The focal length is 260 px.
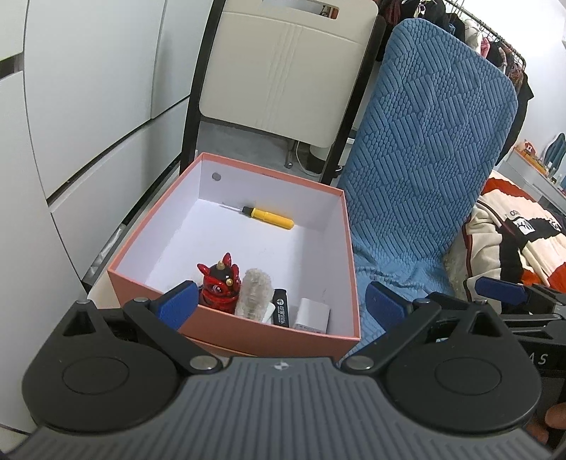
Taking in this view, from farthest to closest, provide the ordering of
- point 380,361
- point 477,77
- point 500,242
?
point 500,242, point 477,77, point 380,361

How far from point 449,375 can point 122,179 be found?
0.682 metres

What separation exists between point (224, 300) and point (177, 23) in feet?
2.154

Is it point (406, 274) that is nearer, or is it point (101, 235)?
point (101, 235)

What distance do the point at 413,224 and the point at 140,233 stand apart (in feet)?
1.982

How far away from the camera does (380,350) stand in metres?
0.065

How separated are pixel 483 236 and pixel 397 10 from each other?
142.5cm

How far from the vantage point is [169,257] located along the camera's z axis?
1.526 feet

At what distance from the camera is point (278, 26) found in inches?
16.92

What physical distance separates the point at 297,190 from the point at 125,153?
41.5 cm

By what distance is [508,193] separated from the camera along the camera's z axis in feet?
2.298

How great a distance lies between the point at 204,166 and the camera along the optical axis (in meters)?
0.561

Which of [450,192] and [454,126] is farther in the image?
[450,192]

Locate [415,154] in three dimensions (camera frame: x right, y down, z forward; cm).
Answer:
(29.5, -15.0, 52.0)

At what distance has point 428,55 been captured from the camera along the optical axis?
39.8cm

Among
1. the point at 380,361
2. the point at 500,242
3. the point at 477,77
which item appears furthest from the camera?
the point at 500,242

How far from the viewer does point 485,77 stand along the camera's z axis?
1.295ft

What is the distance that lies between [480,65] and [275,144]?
1.693m

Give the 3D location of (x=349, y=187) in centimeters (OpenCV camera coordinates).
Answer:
(15.0, -7.8, 57.0)

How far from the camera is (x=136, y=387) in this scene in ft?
0.149

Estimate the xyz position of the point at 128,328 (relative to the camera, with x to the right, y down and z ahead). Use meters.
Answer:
(-0.056, 0.039, 0.080)

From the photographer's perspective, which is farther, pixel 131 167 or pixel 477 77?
pixel 131 167

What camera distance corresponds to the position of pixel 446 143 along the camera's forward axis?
49.4cm
